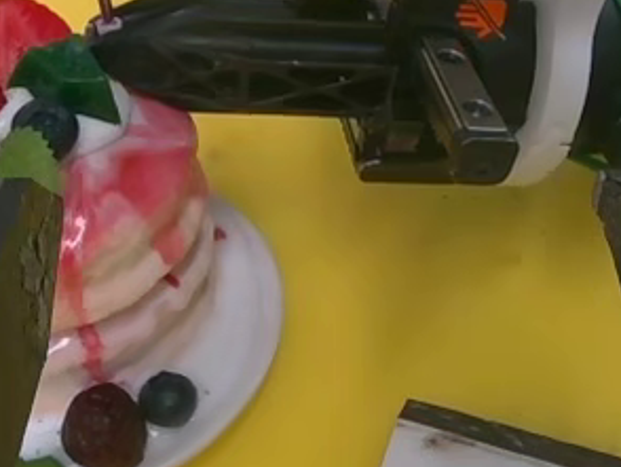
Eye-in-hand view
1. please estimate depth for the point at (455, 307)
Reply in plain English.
Depth: 24.0 cm.
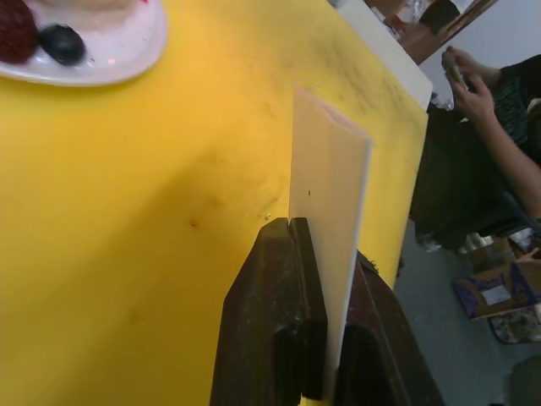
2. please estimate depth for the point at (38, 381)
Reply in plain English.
Depth: 8.2 cm.
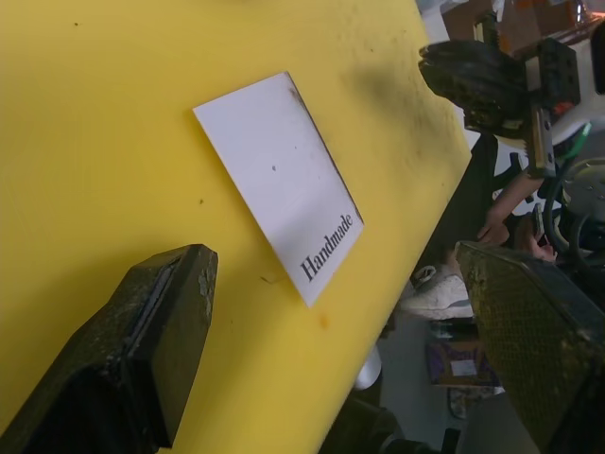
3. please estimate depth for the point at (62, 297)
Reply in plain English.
Depth: 8.4 cm.
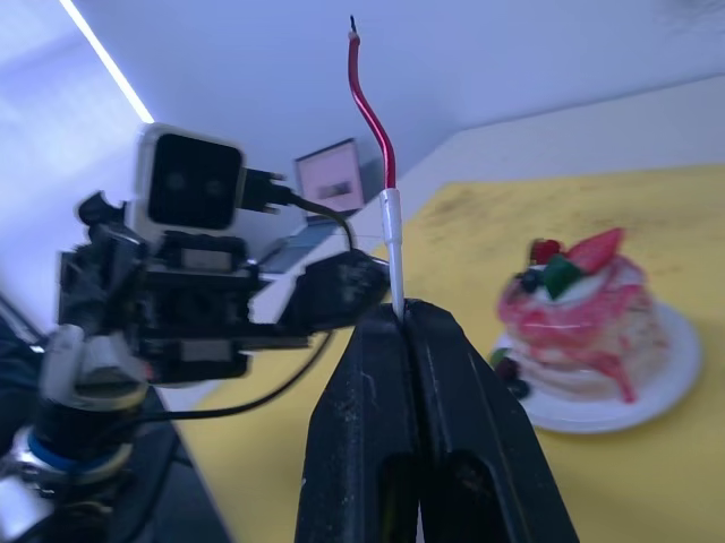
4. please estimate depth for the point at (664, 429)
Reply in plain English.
Depth: 23.1 cm.
